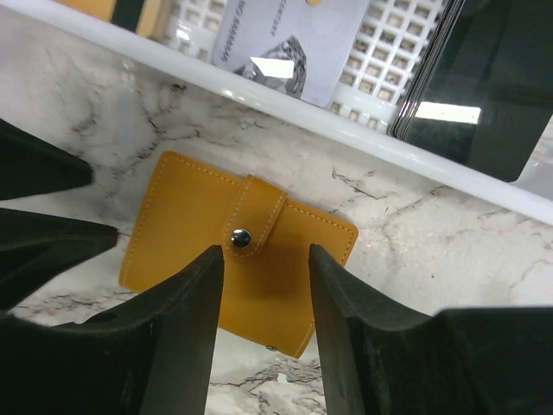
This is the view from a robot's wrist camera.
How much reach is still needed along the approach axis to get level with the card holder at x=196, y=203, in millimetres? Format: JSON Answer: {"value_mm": 29}
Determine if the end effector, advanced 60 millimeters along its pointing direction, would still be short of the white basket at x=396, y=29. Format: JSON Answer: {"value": true}
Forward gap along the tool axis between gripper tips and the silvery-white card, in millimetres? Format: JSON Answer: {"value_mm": 63}
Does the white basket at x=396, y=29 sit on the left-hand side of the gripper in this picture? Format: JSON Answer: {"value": false}
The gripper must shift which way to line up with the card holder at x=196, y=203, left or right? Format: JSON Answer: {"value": "left"}
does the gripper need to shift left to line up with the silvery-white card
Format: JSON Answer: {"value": false}
